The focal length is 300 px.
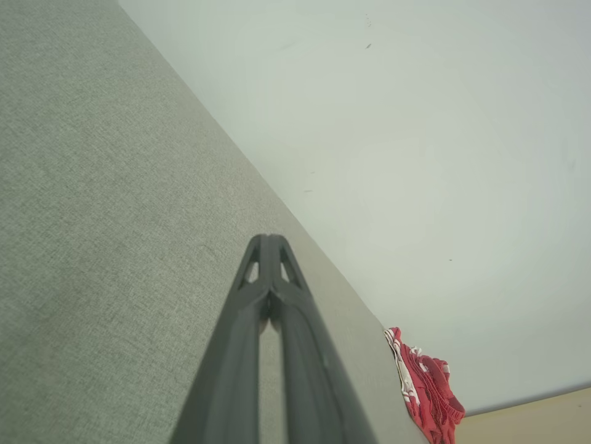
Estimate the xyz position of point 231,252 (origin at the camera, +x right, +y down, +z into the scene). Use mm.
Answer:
(-60, 29, 275)

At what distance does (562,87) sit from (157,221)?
0.767m

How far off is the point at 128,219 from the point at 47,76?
119mm

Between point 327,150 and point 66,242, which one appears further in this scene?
point 327,150

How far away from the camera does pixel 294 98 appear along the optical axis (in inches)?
23.32

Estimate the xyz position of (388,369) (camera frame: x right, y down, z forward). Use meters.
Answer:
(0.164, 0.262, 0.538)

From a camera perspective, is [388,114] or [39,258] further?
[388,114]

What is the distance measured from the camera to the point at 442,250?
825 mm

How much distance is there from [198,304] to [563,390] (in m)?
1.701

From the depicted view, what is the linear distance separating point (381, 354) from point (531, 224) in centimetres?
54.8

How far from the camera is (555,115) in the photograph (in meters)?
0.640

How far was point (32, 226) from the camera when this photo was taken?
13.9 centimetres

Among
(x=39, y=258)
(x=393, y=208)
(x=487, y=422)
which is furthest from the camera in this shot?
(x=487, y=422)

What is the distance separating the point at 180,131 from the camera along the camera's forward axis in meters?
0.305

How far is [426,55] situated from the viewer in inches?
22.50

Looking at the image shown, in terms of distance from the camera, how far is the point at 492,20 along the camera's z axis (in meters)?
0.548

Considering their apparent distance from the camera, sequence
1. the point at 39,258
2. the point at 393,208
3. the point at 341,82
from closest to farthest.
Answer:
the point at 39,258 → the point at 341,82 → the point at 393,208

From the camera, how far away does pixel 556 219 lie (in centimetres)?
78.4

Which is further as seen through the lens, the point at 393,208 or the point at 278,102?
the point at 393,208

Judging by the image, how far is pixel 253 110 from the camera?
597 millimetres

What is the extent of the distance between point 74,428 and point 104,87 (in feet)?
0.822

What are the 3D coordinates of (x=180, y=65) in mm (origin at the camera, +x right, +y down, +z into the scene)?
(-214, -293, 541)

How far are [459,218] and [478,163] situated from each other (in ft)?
0.468
